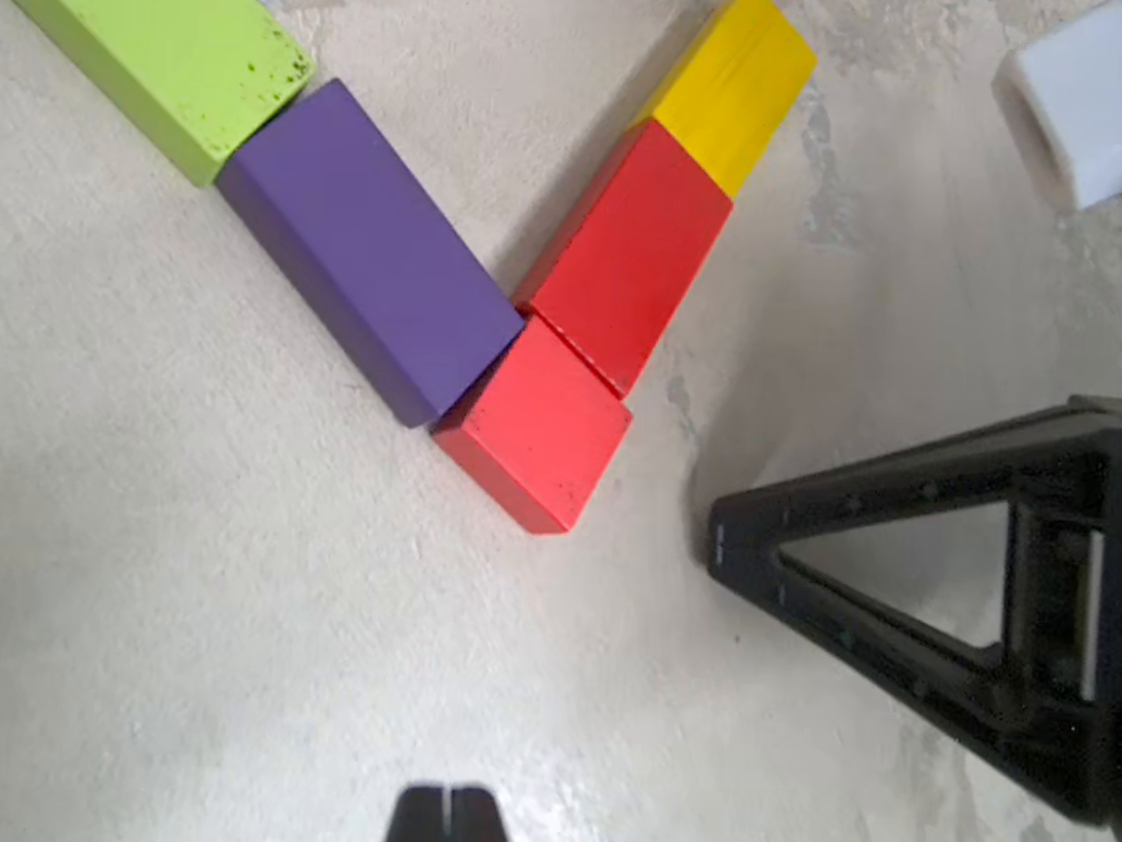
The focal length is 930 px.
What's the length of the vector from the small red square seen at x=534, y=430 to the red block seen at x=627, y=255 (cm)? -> 4.8 cm or so.
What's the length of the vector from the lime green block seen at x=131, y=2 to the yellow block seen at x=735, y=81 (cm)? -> 15.5 cm or so.
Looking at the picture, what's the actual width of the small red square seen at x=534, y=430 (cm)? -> Just about 3.1 cm.
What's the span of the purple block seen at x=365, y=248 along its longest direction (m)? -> Roughly 0.063 m at its longest.
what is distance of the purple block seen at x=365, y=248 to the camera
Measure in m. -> That's 0.181 m.
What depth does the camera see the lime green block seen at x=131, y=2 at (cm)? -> Around 17.1 cm.
